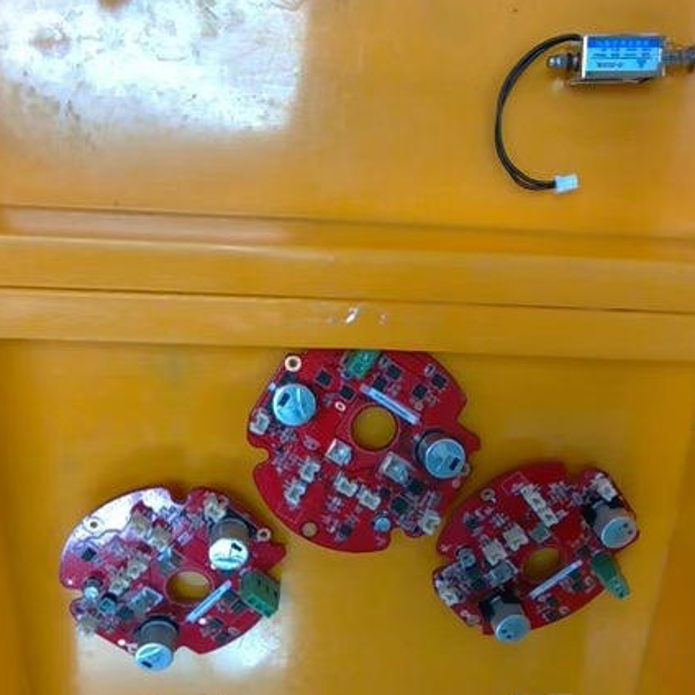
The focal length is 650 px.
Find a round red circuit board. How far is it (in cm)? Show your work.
Location: (492, 546)
Edges: (434, 586), (629, 508)
Apparent span = sqrt((629 - 434)**2 + (586 - 508)**2) = 210 px
Physical span ~ 8.9 cm
Distance from the camera = focal length * physical span / apparent span = 650 * 8.9 / 210 = 27.5 cm
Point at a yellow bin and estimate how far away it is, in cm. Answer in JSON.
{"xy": [182, 159], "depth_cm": 23.5}
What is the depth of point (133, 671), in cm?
30.6
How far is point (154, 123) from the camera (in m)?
0.231
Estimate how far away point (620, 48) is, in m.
0.217
